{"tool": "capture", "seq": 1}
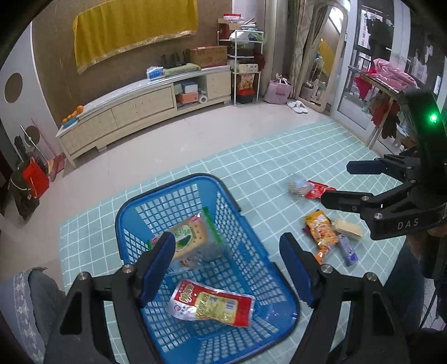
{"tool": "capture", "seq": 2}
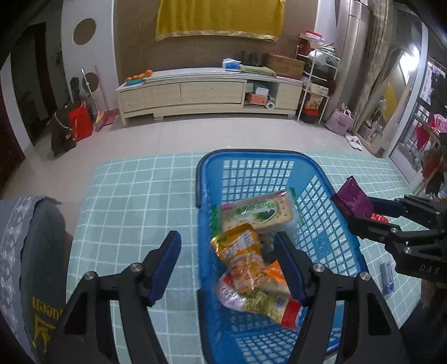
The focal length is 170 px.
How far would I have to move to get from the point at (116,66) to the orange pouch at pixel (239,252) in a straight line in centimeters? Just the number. 187.8
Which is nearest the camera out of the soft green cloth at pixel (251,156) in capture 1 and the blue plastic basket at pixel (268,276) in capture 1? blue plastic basket
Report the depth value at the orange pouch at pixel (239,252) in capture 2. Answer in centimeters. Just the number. 21.6
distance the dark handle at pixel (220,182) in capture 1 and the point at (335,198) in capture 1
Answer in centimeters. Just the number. 16.7
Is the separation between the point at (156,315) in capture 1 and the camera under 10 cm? No.
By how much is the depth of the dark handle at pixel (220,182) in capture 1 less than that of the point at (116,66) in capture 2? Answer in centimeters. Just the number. 82.6
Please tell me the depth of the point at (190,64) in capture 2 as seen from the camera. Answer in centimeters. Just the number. 132.1
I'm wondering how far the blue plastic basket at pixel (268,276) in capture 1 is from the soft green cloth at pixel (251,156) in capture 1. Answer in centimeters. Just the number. 35.1
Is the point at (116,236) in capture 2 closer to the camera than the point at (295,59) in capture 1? Yes.
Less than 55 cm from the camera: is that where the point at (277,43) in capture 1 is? No.
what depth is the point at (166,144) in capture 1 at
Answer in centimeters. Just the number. 122.7
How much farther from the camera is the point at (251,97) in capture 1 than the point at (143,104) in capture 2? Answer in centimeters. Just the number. 39.6
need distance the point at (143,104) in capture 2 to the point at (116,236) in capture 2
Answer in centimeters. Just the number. 134.3
